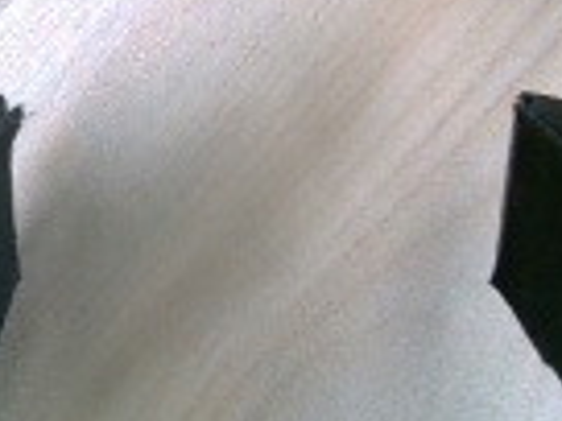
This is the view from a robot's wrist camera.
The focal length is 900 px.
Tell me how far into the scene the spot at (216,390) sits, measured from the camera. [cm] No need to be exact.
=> ~14 cm
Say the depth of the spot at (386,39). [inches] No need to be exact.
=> ~5 in
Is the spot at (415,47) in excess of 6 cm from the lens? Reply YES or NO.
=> YES
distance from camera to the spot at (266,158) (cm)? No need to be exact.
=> ~14 cm
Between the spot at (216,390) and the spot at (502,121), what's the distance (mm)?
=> ~60 mm
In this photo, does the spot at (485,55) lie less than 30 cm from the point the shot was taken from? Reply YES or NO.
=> YES
